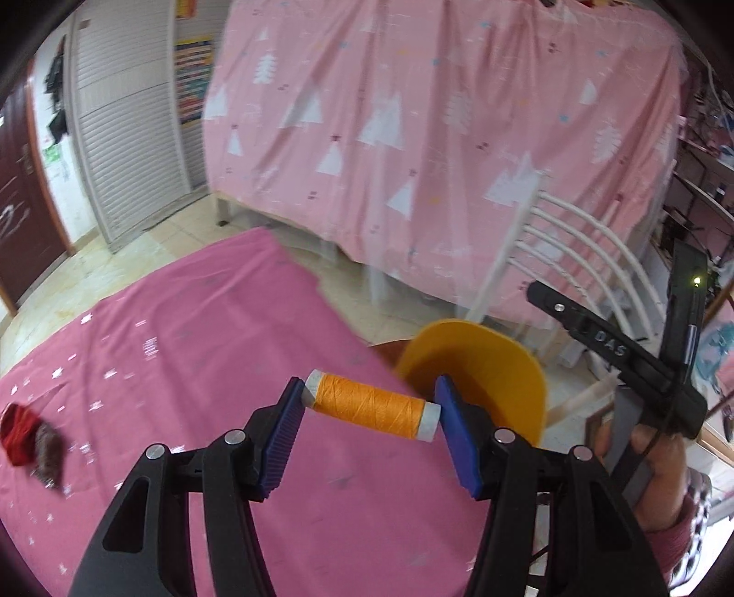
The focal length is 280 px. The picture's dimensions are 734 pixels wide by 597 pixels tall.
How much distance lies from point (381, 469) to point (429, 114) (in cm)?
94.5

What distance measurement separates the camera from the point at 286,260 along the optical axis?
0.279 metres

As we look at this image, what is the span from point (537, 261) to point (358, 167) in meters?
0.716

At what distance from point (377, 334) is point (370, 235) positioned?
0.402 meters

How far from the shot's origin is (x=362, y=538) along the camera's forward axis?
128 mm

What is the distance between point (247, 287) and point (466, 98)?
90.9 cm

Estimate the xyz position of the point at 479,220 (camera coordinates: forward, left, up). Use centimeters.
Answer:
(88.9, -38.7, 31.9)

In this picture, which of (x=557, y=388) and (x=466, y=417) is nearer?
(x=466, y=417)

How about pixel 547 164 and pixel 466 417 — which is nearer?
pixel 466 417

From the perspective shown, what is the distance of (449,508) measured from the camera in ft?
0.470

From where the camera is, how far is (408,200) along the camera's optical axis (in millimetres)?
908

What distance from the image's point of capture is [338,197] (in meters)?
1.046

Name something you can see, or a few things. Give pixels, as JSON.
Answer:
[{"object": "orange thread spool", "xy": [370, 405]}]

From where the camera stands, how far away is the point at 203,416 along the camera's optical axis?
16.6cm

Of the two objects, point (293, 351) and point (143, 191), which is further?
point (143, 191)

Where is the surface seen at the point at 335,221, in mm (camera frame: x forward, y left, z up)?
(1092, 135, 367)

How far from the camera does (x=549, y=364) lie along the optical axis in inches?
35.90

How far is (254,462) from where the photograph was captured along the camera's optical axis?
6.7 centimetres
